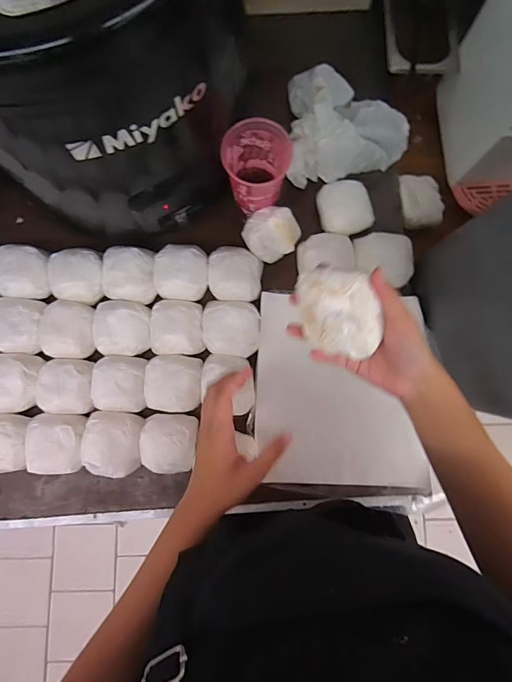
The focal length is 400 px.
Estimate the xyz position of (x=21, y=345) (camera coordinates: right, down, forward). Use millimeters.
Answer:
(-334, 7, 565)

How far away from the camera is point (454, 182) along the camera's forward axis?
0.662 meters

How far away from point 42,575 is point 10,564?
12.1 cm

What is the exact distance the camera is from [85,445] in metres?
0.542

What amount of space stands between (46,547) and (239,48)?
1.496 m

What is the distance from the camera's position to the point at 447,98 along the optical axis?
66.1 centimetres

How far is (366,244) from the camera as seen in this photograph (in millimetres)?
578

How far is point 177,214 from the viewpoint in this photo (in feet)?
1.762

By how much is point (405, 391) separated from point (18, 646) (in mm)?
1635

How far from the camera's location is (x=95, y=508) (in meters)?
0.569

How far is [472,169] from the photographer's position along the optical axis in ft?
2.022

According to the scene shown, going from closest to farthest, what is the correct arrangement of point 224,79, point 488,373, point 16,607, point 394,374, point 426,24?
point 394,374 → point 488,373 → point 224,79 → point 426,24 → point 16,607

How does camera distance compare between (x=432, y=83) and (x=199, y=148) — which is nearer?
(x=199, y=148)

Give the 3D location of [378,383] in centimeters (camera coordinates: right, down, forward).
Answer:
(12.0, 4.2, 39.2)

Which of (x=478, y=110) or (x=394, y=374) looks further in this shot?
(x=478, y=110)

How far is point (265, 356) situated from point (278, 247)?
0.518 feet

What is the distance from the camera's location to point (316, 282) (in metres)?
0.359

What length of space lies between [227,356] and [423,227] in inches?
15.47

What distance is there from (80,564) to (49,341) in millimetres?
1146

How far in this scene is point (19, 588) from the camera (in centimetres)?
132.4

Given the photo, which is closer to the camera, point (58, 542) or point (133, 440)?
point (133, 440)

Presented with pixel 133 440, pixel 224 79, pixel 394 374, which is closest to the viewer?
pixel 394 374

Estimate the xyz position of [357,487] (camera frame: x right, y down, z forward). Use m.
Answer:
(0.145, 0.210, 0.568)
